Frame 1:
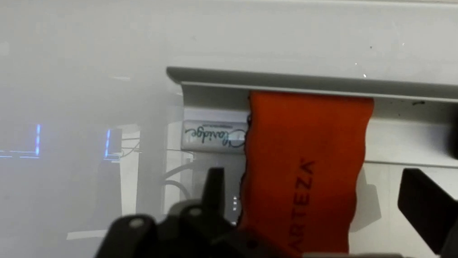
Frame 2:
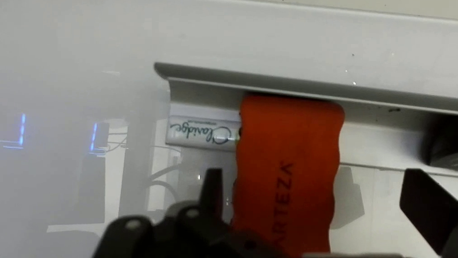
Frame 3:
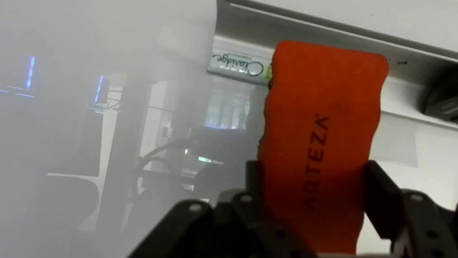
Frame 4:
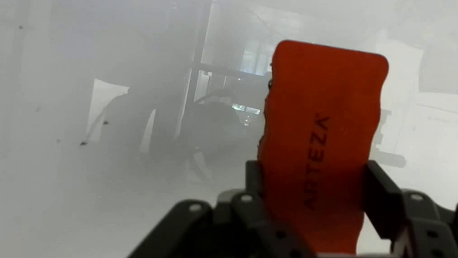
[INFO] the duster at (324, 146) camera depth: 15.4 centimetres
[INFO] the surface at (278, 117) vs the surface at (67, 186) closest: the surface at (278, 117)
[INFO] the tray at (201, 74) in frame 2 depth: 15.4 centimetres
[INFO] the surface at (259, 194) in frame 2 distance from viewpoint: 16.2 centimetres
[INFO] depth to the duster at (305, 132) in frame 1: 15.2 centimetres
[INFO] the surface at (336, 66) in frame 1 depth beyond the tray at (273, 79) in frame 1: 6.0 centimetres
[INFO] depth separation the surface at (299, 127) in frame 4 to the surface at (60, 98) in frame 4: 13.8 centimetres
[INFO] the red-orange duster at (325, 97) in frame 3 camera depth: 15.3 centimetres
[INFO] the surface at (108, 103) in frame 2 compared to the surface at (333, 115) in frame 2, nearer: the surface at (333, 115) in frame 2
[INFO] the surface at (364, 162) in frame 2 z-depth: 20.6 centimetres
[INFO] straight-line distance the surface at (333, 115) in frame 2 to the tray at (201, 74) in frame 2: 7.2 centimetres
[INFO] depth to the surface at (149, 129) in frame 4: 29.3 centimetres
